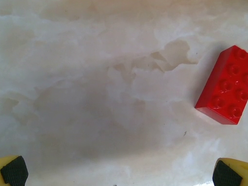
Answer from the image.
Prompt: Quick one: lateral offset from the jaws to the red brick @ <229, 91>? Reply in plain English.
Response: Seen from the wrist camera, the red brick @ <229, 91> is offset from the fingertips by 9.3 cm to the right.

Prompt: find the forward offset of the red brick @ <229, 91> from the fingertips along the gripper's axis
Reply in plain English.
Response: In the gripper's forward direction, the gap from the tips to the red brick @ <229, 91> measures 7.7 cm.

